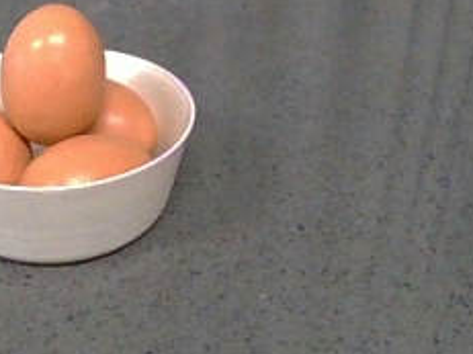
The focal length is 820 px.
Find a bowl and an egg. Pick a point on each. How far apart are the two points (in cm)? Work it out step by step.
Bowl: at (46, 226), depth ≈ 30.1 cm
Egg: at (54, 58), depth ≈ 31.9 cm
Difference in the image plane ≈ 6.4 cm
Depth difference = 31.9 − 30.1 = 1.8 cm
Distance = √(difference in the image plane² + depth difference²) = √(6.4² + 1.8²) = 6.6 cm
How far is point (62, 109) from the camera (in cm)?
32.5
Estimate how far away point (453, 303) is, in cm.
30.3
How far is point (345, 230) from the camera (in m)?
0.34
